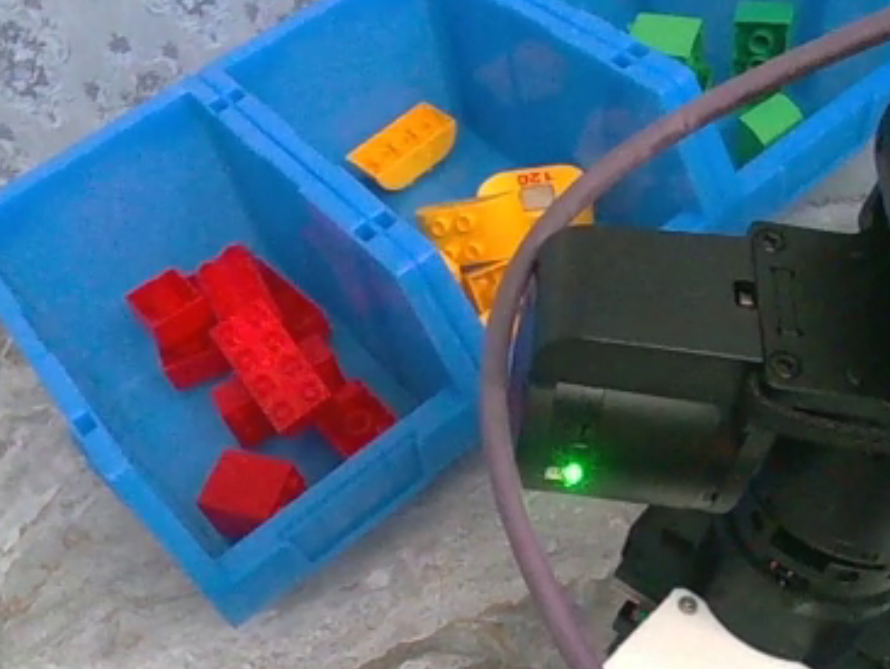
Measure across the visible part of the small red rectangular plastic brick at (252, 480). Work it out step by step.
Actual span: about 4.3 cm
Edge pixels: (207, 514), (281, 459)
Span in pixels = sqrt((281 - 207)^2 + (514 - 459)^2) = 92 px
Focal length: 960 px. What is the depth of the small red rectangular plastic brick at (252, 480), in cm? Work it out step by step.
Depth = focal length * actual span / span in pixels = 960 * 4.3 / 92 = 44.9 cm
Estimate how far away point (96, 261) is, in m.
0.52
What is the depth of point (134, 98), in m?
0.62
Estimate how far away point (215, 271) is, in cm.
51.3
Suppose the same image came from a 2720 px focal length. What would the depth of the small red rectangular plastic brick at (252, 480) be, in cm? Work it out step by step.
Depth = focal length * actual span / span in pixels = 2720 * 4.3 / 92 = 127.1 cm
